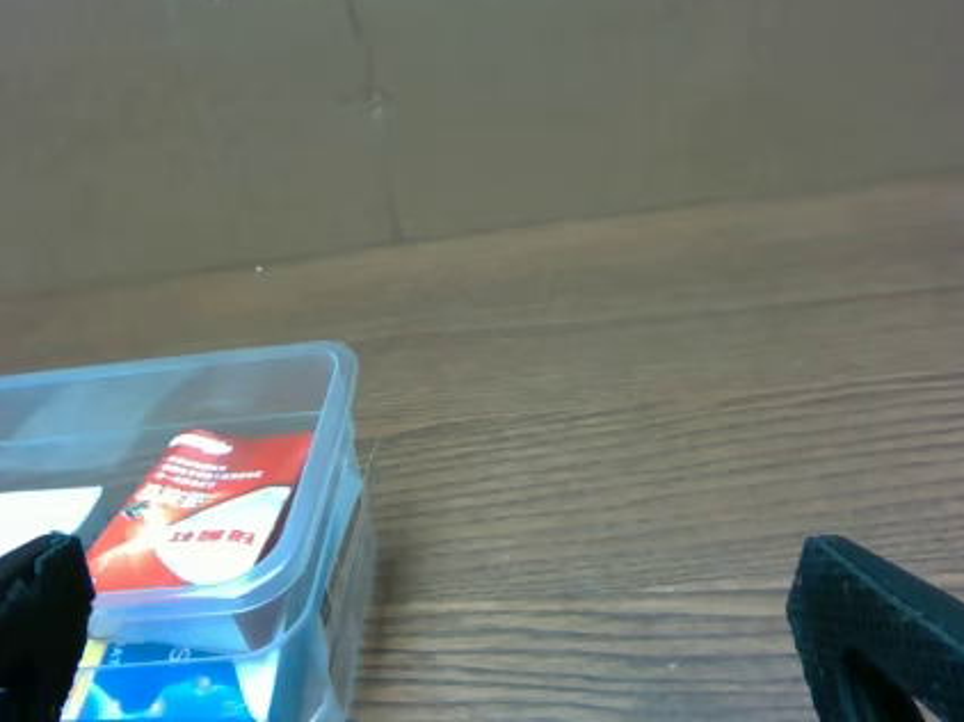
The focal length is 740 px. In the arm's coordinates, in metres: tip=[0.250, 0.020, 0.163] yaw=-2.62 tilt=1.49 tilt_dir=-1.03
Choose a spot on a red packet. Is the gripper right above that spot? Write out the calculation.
Red packet: at (190, 531)
Where the gripper would land: below the image
Error right in the image ≈ -0.112 m
Error up in the image ≈ 0.131 m
Image right, in the arm's axes = (cos(yaw), sin(yaw)) = (cos(-2.62), sin(-2.62)) = (-0.867, -0.498)
Image up, in the arm's axes = (-sin(yaw), cos(yaw)) = (0.498, -0.867)
Move = error right × image right + error up × image up = -0.112 × (-0.867, -0.498) + 0.131 × (0.498, -0.867) = (0.162, -0.058) m
New position = tip + move = (0.250, 0.020) + (0.162, -0.058) = (0.412, -0.038) m
Length of the move = √(0.162² + (-0.058)²) = 0.172 m
Lined up (within 0.02 m)? 0.172 ≥ 0.02, so no
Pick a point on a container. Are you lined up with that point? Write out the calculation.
Container: at (58, 428)
Where the gripper would land: below the image
Error right in the image ≈ -0.199 m
Error up in the image ≈ 0.206 m
Image right, in the arm's axes = (cos(yaw), sin(yaw)) = (cos(-2.62), sin(-2.62)) = (-0.867, -0.498)
Image up, in the arm's axes = (-sin(yaw), cos(yaw)) = (0.498, -0.867)
Move = error right × image right + error up × image up = -0.199 × (-0.867, -0.498) + 0.206 × (0.498, -0.867) = (0.275, -0.079) m
New position = tip + move = (0.250, 0.020) + (0.275, -0.079) = (0.525, -0.059) m
Length of the move = √(0.275² + (-0.079)²) = 0.286 m
Lined up (within 0.02 m)? 0.286 ≥ 0.02, so no
